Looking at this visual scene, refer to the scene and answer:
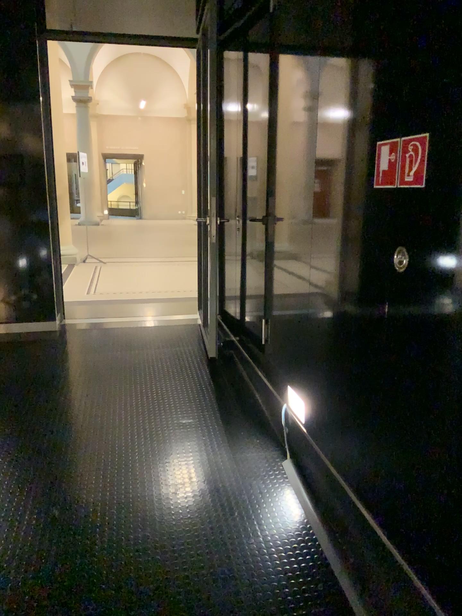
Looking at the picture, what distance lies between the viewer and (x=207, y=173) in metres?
4.20

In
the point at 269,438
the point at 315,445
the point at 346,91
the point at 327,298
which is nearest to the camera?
the point at 346,91

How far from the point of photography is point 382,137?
1.70m

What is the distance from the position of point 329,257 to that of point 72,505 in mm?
1607

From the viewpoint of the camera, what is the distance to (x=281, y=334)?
2.89 meters

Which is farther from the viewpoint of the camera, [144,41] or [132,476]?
[144,41]

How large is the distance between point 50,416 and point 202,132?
8.06ft

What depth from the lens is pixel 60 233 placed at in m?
4.80

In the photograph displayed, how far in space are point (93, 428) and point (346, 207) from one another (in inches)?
76.6

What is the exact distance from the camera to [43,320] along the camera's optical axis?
4809mm

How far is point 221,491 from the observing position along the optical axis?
244 centimetres

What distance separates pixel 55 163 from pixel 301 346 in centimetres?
329

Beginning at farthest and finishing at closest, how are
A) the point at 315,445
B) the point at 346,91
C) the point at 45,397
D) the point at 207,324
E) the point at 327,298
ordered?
the point at 207,324, the point at 45,397, the point at 315,445, the point at 327,298, the point at 346,91

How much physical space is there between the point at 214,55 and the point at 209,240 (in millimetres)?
1446

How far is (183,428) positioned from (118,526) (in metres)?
0.88

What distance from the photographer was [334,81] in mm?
2043

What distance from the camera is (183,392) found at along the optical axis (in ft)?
11.6

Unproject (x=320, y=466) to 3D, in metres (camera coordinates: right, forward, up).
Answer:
(0.42, 2.40, -0.78)

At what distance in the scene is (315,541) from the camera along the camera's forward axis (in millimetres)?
2127

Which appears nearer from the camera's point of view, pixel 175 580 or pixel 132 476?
pixel 175 580

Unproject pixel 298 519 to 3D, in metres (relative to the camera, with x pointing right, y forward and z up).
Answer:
(0.30, 2.26, -0.97)

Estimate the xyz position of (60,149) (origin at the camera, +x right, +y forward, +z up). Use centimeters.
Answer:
(-159, 477, 142)

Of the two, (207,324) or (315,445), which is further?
(207,324)
